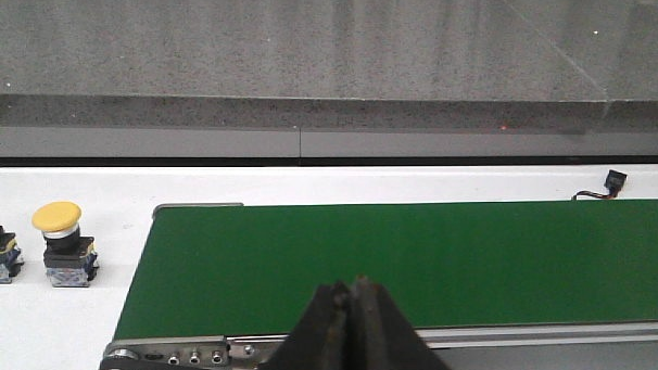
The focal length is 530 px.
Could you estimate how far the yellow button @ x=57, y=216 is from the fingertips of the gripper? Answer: 16.7 inches
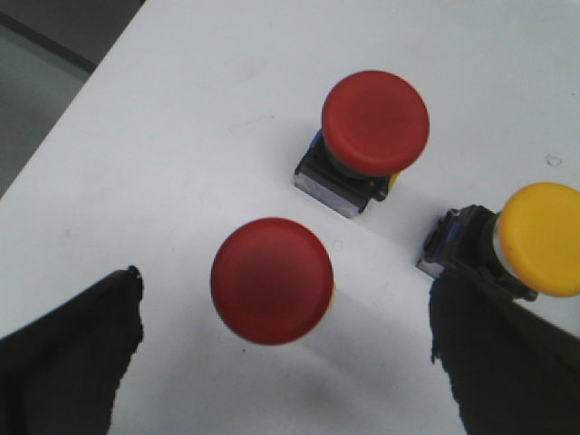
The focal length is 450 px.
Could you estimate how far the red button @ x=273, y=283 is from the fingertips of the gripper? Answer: 0.9 inches
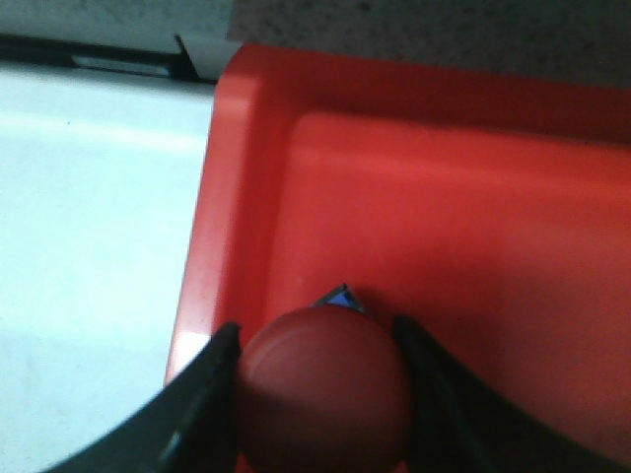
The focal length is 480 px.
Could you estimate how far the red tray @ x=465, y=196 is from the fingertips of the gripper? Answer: 4.0 inches
